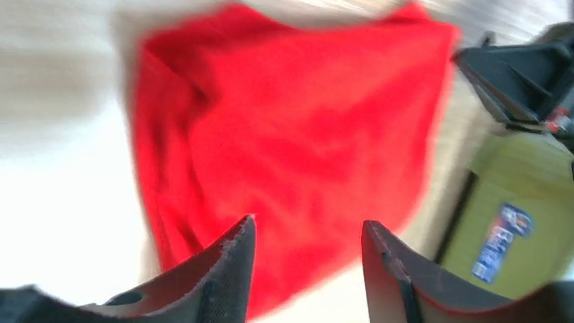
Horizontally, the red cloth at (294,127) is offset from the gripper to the left.
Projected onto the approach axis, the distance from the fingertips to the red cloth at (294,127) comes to 8 cm.
